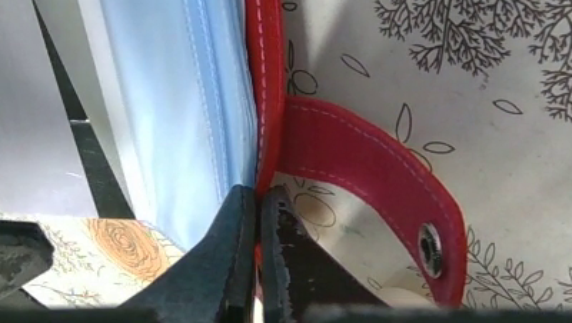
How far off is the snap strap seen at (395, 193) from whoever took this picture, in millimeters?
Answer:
Around 135 millimeters.
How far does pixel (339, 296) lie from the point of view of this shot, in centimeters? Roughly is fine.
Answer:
Around 8 centimeters.
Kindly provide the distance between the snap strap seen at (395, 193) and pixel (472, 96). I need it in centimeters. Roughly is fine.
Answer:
Around 3 centimeters.
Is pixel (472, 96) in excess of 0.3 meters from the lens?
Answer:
Nope.
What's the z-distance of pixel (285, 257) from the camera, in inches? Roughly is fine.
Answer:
Around 4 inches.
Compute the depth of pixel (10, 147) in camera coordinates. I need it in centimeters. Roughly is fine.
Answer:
Around 18 centimeters.
